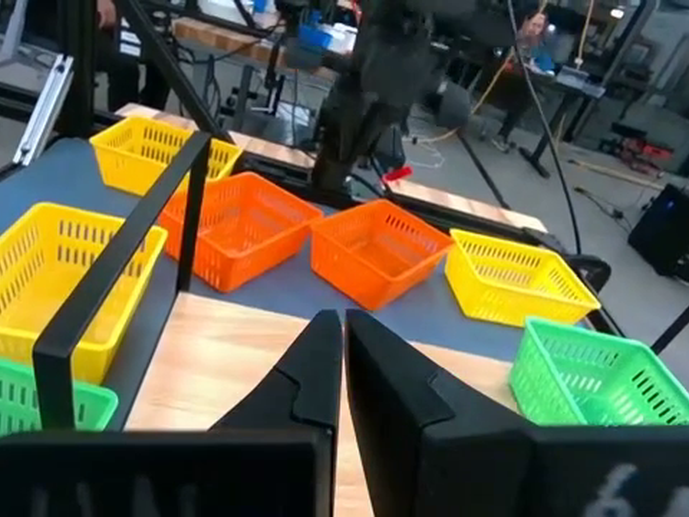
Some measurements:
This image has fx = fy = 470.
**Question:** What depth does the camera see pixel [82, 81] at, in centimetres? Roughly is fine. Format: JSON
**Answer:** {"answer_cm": 58}

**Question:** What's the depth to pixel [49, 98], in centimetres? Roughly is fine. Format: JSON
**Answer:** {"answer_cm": 55}

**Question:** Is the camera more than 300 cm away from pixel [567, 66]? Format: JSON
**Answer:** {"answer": true}

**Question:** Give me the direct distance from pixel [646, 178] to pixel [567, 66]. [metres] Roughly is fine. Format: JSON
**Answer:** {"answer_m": 1.24}

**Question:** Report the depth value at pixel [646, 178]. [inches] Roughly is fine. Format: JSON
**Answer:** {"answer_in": 171}

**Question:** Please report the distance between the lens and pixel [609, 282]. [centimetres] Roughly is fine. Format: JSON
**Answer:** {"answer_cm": 288}

